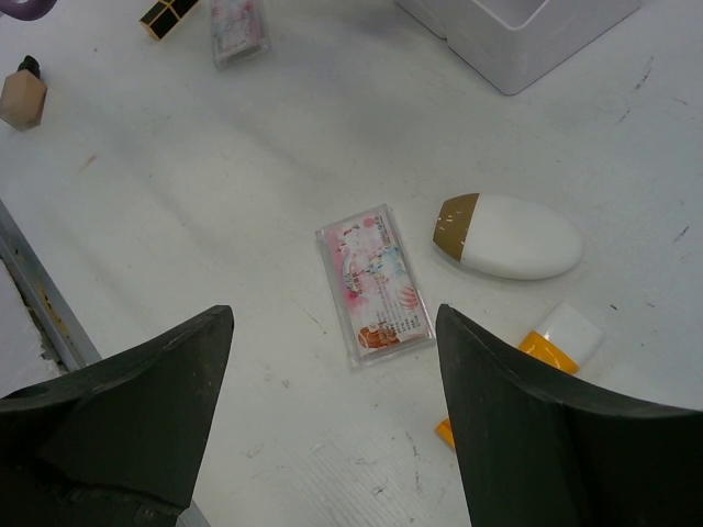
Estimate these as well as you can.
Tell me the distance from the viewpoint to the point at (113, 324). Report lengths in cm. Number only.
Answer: 39.1
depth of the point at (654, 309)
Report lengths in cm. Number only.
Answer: 27.6
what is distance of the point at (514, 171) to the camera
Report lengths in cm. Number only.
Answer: 33.7
